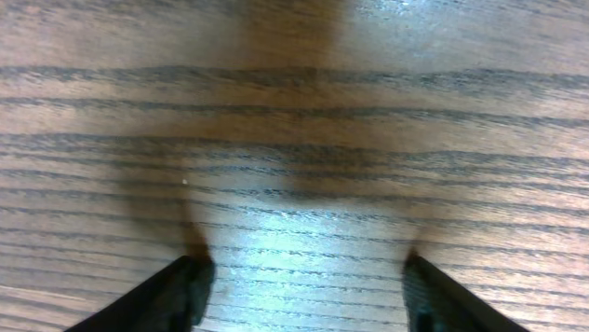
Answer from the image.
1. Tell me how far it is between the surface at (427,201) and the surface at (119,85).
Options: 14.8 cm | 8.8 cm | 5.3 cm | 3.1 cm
8.8 cm
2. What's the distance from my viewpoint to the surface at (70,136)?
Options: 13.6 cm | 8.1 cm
8.1 cm
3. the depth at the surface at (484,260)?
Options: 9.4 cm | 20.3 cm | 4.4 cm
9.4 cm
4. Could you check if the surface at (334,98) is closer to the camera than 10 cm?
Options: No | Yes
Yes
